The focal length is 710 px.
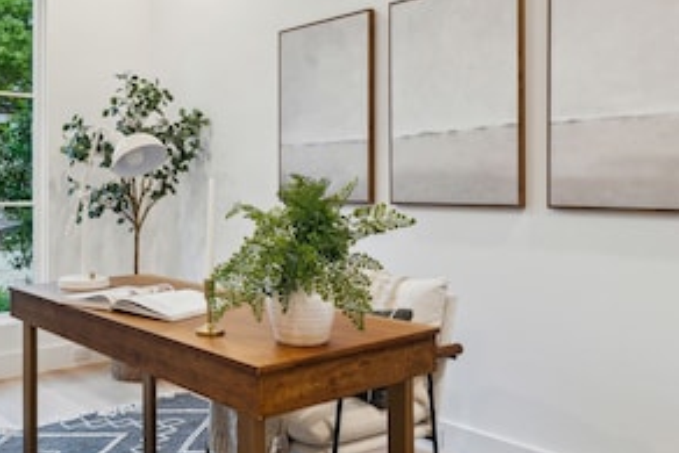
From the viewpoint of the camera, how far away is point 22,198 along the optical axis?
4.28m

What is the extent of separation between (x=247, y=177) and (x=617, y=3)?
7.12ft

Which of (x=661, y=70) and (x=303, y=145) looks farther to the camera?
(x=303, y=145)

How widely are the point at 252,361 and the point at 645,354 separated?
174 cm

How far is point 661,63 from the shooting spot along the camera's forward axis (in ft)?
8.61

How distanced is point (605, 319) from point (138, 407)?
2.25 metres

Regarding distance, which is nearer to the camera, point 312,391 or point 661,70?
point 312,391

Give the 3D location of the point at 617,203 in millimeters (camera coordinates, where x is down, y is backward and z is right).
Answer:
(-89, -2748, 952)

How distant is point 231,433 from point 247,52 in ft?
8.31

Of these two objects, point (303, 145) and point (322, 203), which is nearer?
point (322, 203)

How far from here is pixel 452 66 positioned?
3.17 metres

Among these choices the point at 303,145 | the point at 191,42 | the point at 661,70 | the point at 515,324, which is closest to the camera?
the point at 661,70

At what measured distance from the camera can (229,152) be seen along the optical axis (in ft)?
14.0

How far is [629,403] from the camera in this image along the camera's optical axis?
9.18ft

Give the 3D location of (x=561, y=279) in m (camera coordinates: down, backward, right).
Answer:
(0.20, -2.95, 0.82)

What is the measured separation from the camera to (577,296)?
291 cm

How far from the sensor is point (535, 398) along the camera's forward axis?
3.04 meters

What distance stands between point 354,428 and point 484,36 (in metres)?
1.70

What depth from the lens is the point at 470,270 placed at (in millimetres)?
3219

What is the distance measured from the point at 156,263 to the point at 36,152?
1110 millimetres

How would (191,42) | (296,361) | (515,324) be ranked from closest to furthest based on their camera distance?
(296,361)
(515,324)
(191,42)

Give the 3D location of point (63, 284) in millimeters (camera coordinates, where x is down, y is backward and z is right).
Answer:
(211, -2439, -991)

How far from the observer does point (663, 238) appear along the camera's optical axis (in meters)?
2.69
